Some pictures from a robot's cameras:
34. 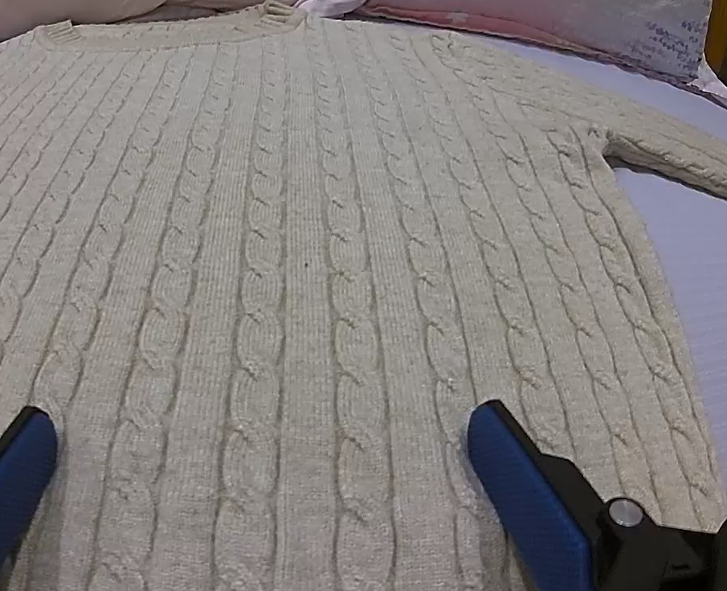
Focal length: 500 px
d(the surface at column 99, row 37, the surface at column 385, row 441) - 36.0 centimetres.
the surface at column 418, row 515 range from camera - 10.5 centimetres.
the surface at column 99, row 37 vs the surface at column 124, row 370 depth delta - 18.4 centimetres.
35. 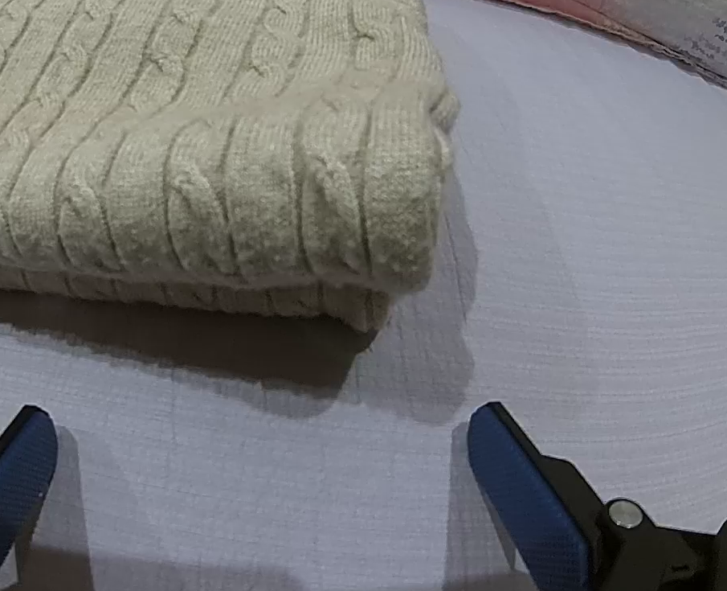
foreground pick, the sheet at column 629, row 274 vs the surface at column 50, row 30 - The surface at column 50, row 30.
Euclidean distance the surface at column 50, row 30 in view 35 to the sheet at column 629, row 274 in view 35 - 21.3 centimetres.
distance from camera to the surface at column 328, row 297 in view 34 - 14.7 centimetres.
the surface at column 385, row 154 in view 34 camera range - 20.9 centimetres.
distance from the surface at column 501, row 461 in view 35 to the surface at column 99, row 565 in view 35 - 9.0 centimetres.
